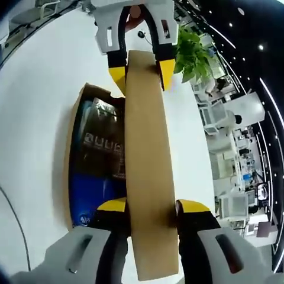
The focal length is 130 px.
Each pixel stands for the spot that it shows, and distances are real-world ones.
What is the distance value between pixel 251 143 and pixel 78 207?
6.446 m

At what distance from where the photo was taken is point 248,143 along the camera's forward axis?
3949mm

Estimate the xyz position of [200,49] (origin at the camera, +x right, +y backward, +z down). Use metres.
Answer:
(0.286, -0.449, -0.466)

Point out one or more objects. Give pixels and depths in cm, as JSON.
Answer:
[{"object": "shoe box", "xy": [78, 147], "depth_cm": 19.9}]

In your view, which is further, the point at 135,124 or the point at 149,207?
the point at 135,124

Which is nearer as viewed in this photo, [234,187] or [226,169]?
[234,187]

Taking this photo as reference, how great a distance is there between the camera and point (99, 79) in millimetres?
351

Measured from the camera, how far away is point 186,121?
2.265ft

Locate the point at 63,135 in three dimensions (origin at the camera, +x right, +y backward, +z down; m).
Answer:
(-0.178, -0.243, -0.016)

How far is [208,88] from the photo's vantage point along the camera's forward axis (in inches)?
87.32

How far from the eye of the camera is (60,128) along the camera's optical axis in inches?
9.42

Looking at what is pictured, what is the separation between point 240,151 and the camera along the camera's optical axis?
4126mm

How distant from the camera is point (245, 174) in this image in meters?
3.707

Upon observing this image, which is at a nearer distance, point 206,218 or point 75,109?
point 206,218

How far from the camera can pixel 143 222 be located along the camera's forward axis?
0.086 m

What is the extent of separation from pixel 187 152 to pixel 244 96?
5558mm

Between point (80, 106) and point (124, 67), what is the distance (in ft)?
0.416

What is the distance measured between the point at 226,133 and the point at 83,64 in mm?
2991
